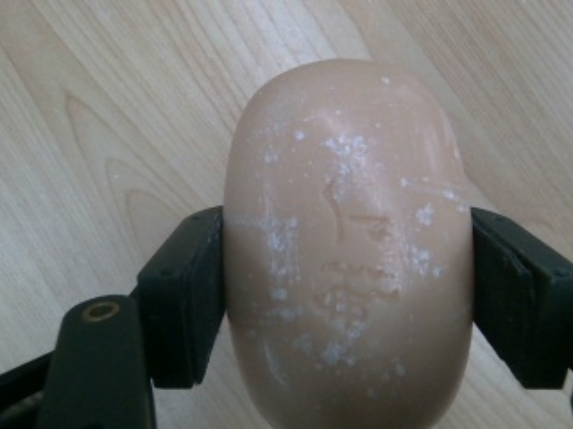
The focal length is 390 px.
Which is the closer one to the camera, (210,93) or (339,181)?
(339,181)

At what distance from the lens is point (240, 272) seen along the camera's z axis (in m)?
0.076

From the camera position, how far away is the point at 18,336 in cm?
15.5

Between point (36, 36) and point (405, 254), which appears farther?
point (36, 36)

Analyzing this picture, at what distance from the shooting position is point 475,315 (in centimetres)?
8.1

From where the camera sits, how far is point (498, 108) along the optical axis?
15.4cm

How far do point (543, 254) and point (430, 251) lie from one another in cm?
2.1

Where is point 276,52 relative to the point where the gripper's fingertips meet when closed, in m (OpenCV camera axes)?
(-0.020, -0.073, 0.048)

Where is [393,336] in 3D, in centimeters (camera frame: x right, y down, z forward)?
(1.9, 2.2, 6.8)

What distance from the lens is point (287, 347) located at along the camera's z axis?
0.071 meters

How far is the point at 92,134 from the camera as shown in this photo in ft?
0.524

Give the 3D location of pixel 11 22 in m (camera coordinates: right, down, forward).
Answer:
(-0.111, -0.078, 0.165)

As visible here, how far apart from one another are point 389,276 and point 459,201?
2.1cm

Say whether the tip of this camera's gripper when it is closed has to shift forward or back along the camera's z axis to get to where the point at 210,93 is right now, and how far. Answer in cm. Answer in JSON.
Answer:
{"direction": "forward", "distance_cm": 4.8}

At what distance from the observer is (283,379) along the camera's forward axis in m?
0.072

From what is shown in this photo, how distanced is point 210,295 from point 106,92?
0.121 metres

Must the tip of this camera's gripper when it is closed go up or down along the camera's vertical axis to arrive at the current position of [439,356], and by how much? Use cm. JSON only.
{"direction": "down", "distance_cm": 2.0}

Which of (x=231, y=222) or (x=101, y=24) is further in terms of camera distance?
(x=101, y=24)

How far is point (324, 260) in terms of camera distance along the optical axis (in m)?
0.069

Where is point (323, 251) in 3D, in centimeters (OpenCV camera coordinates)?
(0.7, 0.7, 6.9)

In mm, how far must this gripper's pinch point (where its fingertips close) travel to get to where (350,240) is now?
44

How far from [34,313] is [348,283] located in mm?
140

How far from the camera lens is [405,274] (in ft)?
0.223

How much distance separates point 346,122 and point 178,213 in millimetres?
102

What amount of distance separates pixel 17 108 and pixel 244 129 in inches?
5.18
